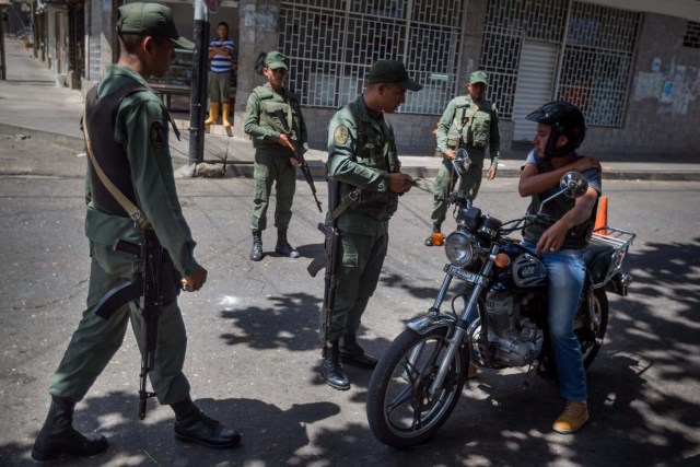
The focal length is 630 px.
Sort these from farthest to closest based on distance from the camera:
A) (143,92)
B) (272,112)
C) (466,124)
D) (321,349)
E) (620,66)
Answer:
(620,66) > (466,124) > (272,112) > (321,349) > (143,92)

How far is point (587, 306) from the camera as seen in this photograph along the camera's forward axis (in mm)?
3826

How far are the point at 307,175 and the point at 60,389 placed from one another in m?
3.53

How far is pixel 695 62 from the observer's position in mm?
16438

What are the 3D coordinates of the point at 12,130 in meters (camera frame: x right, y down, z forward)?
(-5.89, -1.80, 10.95)

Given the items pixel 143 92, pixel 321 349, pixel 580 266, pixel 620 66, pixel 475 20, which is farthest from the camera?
pixel 620 66

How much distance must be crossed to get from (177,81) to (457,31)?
20.4ft

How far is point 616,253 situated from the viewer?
155 inches

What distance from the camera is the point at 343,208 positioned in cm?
364

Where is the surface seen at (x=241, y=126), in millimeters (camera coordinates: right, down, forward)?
(-2057, -2026, 11852)

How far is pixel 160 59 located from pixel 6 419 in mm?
2018

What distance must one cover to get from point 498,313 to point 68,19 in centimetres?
1953

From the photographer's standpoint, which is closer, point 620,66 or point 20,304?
point 20,304

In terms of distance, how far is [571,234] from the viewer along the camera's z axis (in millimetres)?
3543

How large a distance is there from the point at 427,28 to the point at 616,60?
562cm

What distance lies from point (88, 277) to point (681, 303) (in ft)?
17.1

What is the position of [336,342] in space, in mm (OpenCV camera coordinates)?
(-84, 673, 3855)

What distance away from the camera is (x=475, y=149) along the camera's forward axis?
7.04 metres

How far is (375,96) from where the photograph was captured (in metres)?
3.67

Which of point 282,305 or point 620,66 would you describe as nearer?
point 282,305

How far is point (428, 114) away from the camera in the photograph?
44.4 ft

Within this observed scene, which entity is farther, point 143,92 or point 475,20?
point 475,20

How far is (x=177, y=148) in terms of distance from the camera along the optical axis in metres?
10.4
